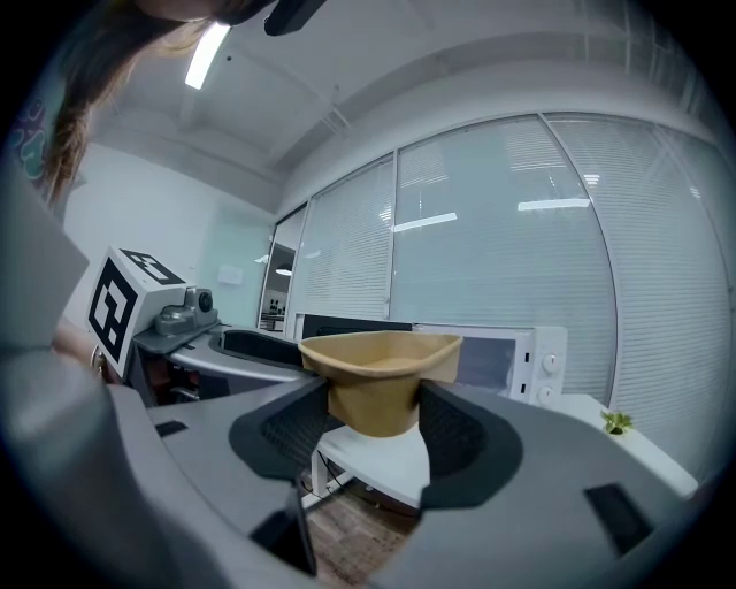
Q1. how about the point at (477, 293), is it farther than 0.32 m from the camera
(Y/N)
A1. Y

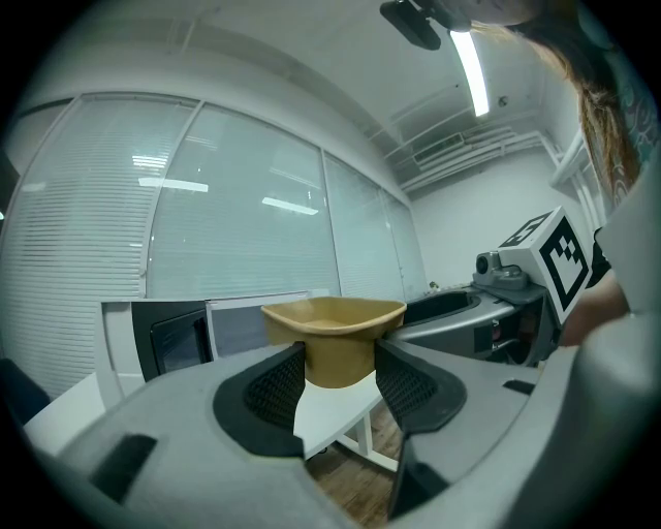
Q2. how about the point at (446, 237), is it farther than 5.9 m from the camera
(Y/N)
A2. N

